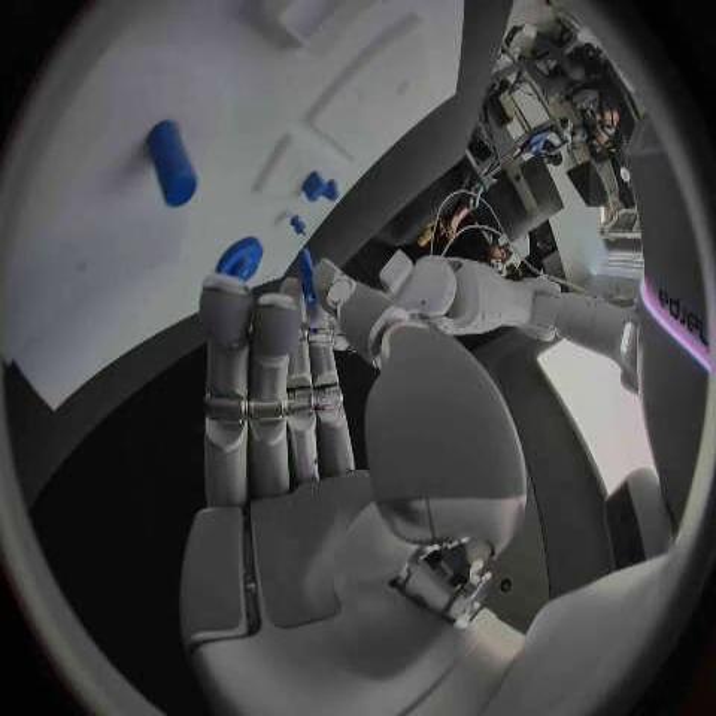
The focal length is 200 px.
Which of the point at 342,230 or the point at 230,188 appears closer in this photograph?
the point at 230,188

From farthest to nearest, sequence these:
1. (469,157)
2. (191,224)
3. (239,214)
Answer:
(469,157), (239,214), (191,224)

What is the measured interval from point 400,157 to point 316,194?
207 mm

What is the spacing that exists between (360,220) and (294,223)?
28.1 cm

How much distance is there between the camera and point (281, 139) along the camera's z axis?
4.55 inches

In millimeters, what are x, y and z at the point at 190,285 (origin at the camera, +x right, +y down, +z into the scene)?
(-182, -65, 177)

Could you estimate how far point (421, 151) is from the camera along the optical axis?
28.8cm

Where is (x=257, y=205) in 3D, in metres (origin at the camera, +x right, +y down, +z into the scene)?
(-0.094, -0.122, 0.165)

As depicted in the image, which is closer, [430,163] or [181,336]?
[181,336]

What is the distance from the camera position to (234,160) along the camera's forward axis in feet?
0.339

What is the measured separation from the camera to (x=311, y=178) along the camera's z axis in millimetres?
173

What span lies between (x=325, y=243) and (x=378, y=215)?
18.1 centimetres

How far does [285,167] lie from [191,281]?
13.9 cm

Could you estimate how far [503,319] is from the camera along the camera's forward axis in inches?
12.43

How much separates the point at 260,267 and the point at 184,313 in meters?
0.128

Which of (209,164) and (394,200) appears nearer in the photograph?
(209,164)

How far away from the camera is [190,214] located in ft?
0.356

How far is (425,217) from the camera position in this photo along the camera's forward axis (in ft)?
3.724

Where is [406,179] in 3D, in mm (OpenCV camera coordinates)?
(126, -328, 383)

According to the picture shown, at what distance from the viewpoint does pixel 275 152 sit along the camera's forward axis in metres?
0.124

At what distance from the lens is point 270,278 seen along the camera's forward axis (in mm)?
341

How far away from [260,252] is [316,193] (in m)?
0.095

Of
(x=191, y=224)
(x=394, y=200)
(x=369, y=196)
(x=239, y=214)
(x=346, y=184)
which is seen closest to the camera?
(x=191, y=224)
